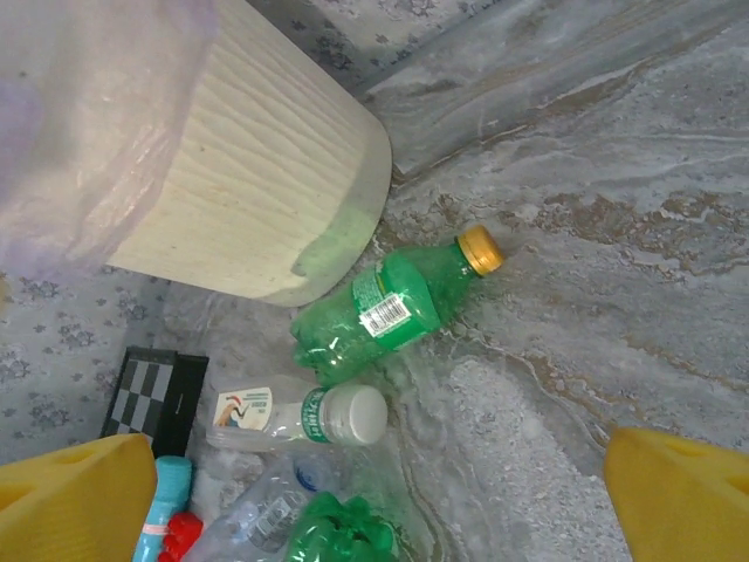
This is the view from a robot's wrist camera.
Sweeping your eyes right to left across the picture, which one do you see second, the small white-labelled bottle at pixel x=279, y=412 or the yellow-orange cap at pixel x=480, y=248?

the small white-labelled bottle

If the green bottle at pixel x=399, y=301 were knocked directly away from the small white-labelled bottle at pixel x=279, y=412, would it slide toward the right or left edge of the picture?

right

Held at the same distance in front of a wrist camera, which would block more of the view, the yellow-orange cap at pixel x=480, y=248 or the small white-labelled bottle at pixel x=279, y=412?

the small white-labelled bottle

